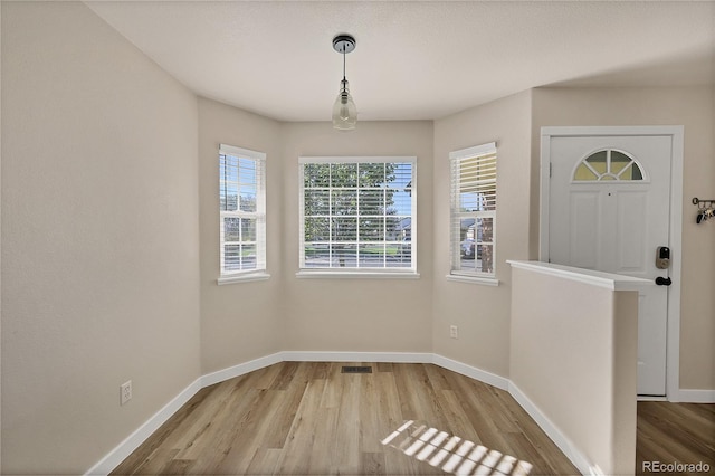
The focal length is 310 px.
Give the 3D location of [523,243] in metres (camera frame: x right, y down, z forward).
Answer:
(1.45, 0.04, 2.74)

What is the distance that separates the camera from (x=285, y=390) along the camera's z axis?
282 cm

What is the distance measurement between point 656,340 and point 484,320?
4.42 feet

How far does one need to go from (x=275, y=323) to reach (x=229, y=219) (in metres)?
1.23

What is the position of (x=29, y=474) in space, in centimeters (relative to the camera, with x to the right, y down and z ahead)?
(-150, 108, 143)

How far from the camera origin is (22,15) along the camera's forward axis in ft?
4.68

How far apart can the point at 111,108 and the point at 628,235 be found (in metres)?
3.92

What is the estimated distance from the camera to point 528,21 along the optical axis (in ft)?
5.98

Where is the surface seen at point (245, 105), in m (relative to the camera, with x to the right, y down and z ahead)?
(-1.09, -1.28, 3.04)

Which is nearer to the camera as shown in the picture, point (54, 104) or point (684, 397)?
point (54, 104)

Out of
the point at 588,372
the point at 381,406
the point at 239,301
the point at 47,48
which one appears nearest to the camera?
the point at 47,48

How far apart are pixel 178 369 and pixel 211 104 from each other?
2347 millimetres

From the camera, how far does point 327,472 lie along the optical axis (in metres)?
1.84

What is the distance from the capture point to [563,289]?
208 cm

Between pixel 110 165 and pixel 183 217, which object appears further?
pixel 183 217

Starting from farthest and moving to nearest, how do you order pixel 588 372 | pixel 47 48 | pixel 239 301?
pixel 239 301 > pixel 588 372 > pixel 47 48

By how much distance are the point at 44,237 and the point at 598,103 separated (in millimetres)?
3909

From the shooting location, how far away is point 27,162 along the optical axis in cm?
144

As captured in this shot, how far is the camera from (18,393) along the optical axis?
140cm

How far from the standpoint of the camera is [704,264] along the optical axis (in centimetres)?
263

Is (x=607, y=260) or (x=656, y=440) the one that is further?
(x=607, y=260)

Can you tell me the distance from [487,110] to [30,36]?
10.4ft

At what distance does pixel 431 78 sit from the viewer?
8.18 feet
